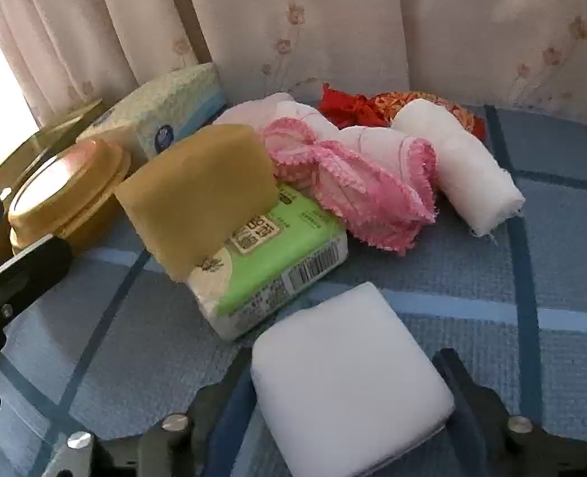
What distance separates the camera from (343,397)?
94mm

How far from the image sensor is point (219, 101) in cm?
33.6

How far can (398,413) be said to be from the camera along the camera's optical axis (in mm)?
86

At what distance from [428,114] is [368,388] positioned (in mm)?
140

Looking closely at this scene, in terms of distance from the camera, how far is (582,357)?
0.101 meters

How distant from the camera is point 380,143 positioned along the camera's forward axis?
148 millimetres

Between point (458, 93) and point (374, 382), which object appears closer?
point (374, 382)

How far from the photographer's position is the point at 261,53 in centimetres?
29.7

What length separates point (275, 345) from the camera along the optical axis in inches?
4.39

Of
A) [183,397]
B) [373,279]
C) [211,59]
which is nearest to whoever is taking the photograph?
[183,397]

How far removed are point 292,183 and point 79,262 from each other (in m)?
0.168

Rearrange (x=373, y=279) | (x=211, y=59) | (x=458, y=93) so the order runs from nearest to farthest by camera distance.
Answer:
(x=373, y=279) < (x=458, y=93) < (x=211, y=59)

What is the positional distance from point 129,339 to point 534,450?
176 millimetres

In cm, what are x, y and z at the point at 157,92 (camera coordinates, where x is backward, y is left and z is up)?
(-27.3, 12.4, 13.0)

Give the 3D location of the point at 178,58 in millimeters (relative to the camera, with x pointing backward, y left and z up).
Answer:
(-321, 128, 191)

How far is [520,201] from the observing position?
0.135m

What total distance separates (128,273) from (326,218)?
128mm

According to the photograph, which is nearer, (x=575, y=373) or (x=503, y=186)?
(x=575, y=373)

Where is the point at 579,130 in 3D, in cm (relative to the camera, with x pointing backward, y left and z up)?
(-20.9, -23.5, 9.9)

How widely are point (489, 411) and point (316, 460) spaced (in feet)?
0.164

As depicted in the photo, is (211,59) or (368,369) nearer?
(368,369)

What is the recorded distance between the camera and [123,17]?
286 millimetres

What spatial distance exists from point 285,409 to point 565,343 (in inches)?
4.62
